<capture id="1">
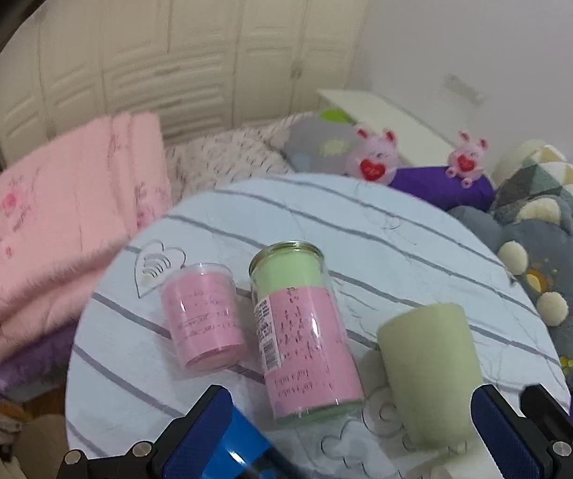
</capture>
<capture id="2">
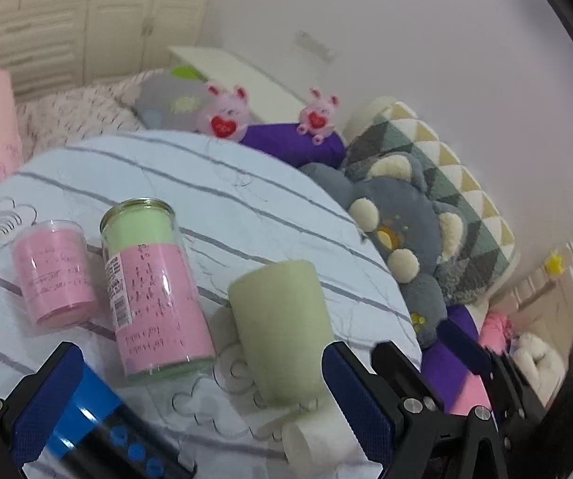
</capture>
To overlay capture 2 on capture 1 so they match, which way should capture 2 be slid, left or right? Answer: Right
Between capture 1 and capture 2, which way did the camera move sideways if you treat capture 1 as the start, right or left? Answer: Right
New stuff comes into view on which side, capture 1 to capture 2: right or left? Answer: Right
